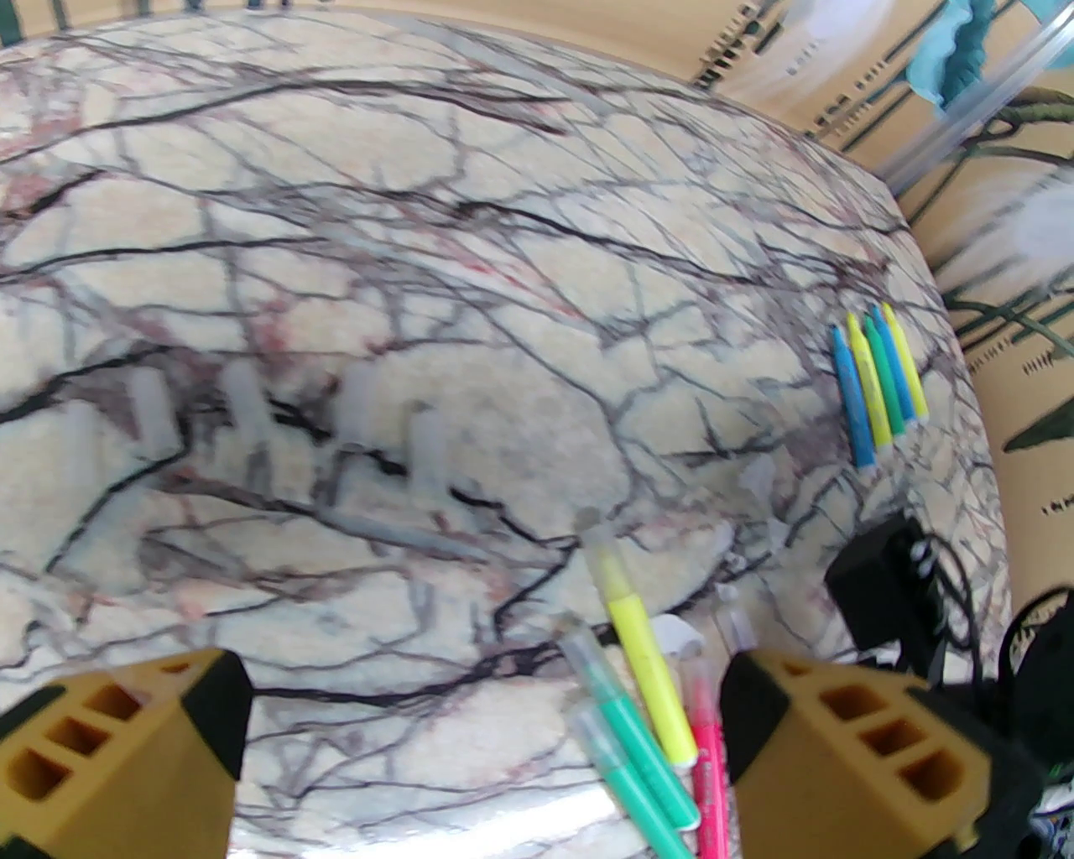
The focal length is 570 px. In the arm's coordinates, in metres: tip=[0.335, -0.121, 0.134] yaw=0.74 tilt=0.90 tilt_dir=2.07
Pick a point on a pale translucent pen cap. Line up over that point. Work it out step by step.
Pale translucent pen cap: at (576, 639)
Where the gripper would land: (368, 648)
Offset right in the picture ≈ 0.086 m
Offset up in the picture ≈ 0.002 m
Picture right, in the arm's axes = (cos(yaw), sin(yaw)) = (cos(0.74), sin(0.74)) = (0.738, 0.674)
Picture up, in the arm's axes = (-sin(yaw), cos(yaw)) = (-0.674, 0.738)
Move = offset right × picture right + offset up × picture up = 0.086 × (0.738, 0.674) + 0.002 × (-0.674, 0.738) = (0.062, 0.059) m
New position = tip + move = (0.335, -0.121) + (0.062, 0.059) = (0.397, -0.062) m
Distance to move = √(0.062² + 0.059²) = 0.086 m
Already lined up (within 0.02 m)? 0.086 ≥ 0.02, so no
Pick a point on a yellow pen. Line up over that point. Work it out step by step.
Yellow pen: at (606, 564)
Where the gripper would land: (368, 648)
Offset right in the picture ≈ 0.103 m
Offset up in the picture ≈ 0.034 m
Picture right, in the arm's axes = (cos(yaw), sin(yaw)) = (cos(0.74), sin(0.74)) = (0.738, 0.674)
Picture up, in the arm's axes = (-sin(yaw), cos(yaw)) = (-0.674, 0.738)
Move = offset right × picture right + offset up × picture up = 0.103 × (0.738, 0.674) + 0.034 × (-0.674, 0.738) = (0.053, 0.095) m
New position = tip + move = (0.335, -0.121) + (0.053, 0.095) = (0.388, -0.026) m
Distance to move = √(0.053² + 0.095²) = 0.109 m
Already lined up (within 0.02 m)? 0.109 ≥ 0.02, so no
